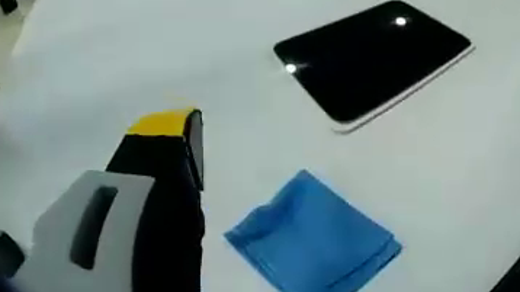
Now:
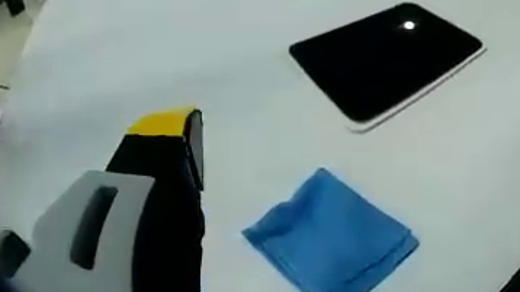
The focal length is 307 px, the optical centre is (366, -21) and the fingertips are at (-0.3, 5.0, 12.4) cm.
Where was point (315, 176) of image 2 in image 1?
[297, 178]
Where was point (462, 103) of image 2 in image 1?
[450, 103]
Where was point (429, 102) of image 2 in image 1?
[416, 101]
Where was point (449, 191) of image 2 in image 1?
[435, 193]
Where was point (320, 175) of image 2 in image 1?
[301, 177]
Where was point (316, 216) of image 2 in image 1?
[297, 220]
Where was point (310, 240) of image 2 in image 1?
[290, 244]
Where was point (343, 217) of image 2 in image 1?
[326, 220]
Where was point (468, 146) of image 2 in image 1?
[455, 147]
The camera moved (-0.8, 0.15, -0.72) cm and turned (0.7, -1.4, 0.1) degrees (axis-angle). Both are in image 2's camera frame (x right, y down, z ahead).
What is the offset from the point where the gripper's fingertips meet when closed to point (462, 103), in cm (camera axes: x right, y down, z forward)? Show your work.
Match in image 1: (450, 103)
Lens distortion: too large to triangulate
Depth by eye ≈ 31.4 cm
Right of the camera ≈ 10.8 cm
Down from the camera ≈ 14.0 cm
From the fingertips = (right, down, depth) - fingertips = (10.8, 14.0, 31.4) - (-0.3, 5.0, 12.4) = (11.1, 9.0, 19.0) cm
Is that point where the fingertips would close? no
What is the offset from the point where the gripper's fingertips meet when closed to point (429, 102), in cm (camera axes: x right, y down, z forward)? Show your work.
Match in image 1: (416, 101)
Lens distortion: small
With the camera's turn undone = (416, 101) rotated by (-0.7, 1.4, -0.1) degrees = (424, 106)
Disparity in x = 424 - 429 = -5 px, too small to triangulate
Depth by eye ≈ 31.7 cm
Right of the camera ≈ 7.0 cm
Down from the camera ≈ 13.7 cm
From the fingertips = (right, down, depth) - fingertips = (7.0, 13.7, 31.7) - (-0.3, 5.0, 12.4) = (7.3, 8.7, 19.3) cm
Is that point where the fingertips would close? no
